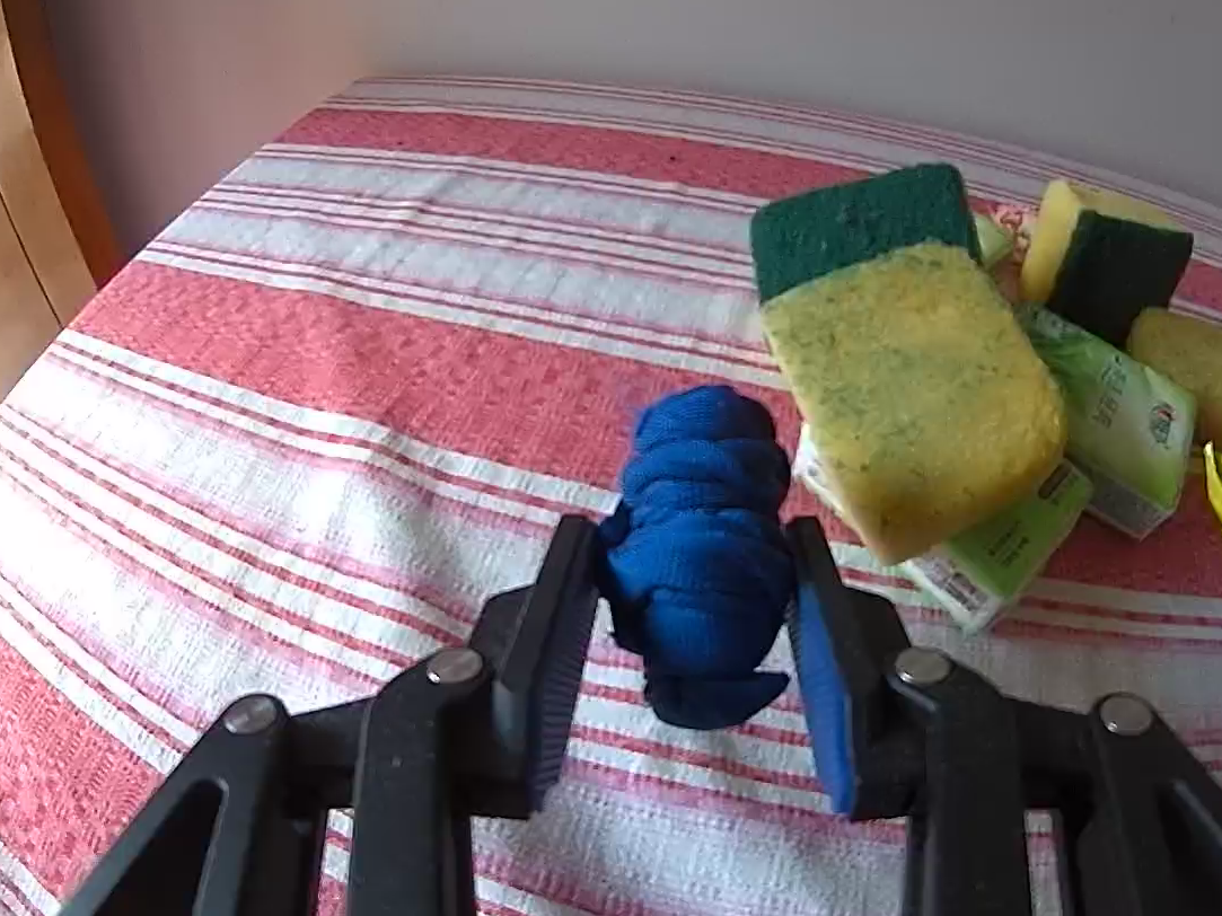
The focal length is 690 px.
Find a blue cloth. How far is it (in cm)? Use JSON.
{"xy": [696, 587], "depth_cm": 9.4}
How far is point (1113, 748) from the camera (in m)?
0.057
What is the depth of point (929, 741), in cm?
6.4
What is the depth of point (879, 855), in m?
0.115
